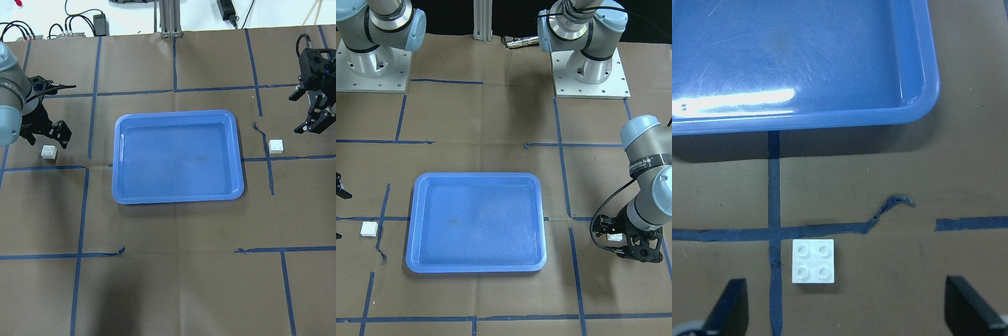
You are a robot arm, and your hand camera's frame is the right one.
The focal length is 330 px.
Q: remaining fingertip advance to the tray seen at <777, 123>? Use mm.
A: roughly 108 mm
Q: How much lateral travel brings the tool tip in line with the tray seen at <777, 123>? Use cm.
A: left by 4.6 cm
